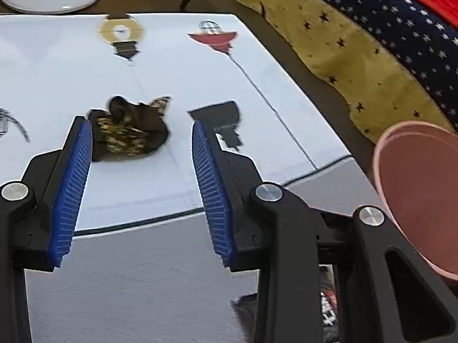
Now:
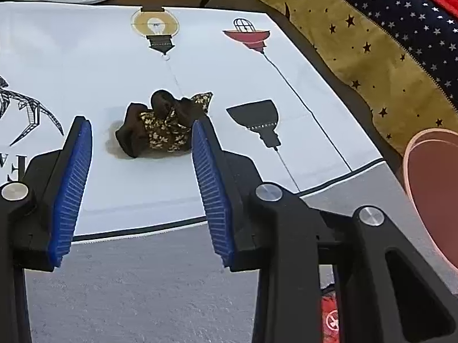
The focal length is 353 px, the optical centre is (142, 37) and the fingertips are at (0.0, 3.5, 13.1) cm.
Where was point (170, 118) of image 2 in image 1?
[126, 123]
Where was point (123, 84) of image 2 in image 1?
[87, 91]
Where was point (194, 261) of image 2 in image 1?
[152, 259]
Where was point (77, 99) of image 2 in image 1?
[43, 106]
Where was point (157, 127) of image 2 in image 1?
[113, 132]
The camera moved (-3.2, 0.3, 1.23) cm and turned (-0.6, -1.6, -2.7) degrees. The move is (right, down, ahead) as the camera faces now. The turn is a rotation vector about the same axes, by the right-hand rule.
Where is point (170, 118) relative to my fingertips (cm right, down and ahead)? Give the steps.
Match in image 1: (126, 123)
Lens distortion: small
Corrected for the turn = (126, 123) rotated by (0.6, 1.6, 2.7) degrees = (132, 118)
Disparity in x = 132 - 170 = -38 px
Pixels from centre = 132 - 142 = -10 px
Depth = (focal length × move right - pixels from centre × move ahead) / disparity = (353 × (-3.2) - (-10) × 1.23) / (-38) = (-1129.6 - (-12.3)) / (-38) = -1117.3 / (-38) = 29.4 cm
Right of the camera = (x - centre x) × depth / focal length = (170 - 142) × 29.4 / 353 = 2.3 cm
Down from the camera = (y - centre y) × depth / focal length = (118 - 37) × 29.4 / 353 = 6.7 cm
From the fingertips = (right, down, depth) - fingertips = (2.3, 6.7, 29.4) - (0.0, 3.5, 13.1) = (2.3, 3.2, 16.3) cm
Would closing now pinch that exact spot? no
